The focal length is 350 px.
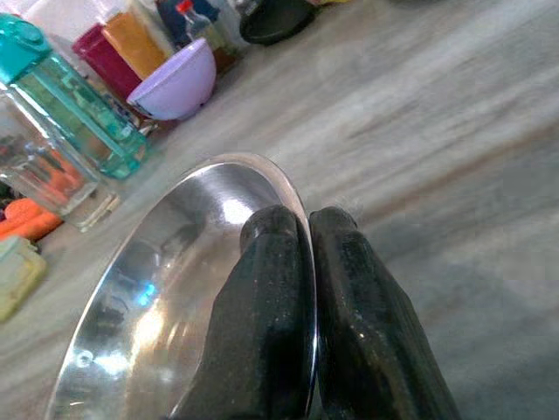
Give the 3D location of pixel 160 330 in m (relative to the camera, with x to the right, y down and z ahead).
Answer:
(-0.059, 0.060, 0.172)

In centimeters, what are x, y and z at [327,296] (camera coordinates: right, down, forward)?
(0.9, 1.7, 6.7)

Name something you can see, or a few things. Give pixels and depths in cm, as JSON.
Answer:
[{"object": "bowl", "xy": [166, 306], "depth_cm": 17.8}]

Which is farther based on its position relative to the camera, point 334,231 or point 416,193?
point 416,193

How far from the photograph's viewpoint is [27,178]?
35.7 centimetres

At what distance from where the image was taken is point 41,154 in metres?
0.35

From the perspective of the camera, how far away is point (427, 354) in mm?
60

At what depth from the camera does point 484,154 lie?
0.13 meters

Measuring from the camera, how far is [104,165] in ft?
1.31

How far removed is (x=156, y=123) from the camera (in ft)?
1.54

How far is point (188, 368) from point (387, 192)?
0.11 meters

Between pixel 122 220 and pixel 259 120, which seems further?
pixel 122 220

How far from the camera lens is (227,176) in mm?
154

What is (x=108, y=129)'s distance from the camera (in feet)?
1.35

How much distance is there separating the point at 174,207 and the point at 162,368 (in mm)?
74

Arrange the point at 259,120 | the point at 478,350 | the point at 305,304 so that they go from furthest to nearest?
the point at 259,120, the point at 478,350, the point at 305,304

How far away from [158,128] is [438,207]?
1.386 ft

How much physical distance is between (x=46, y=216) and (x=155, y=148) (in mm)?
171
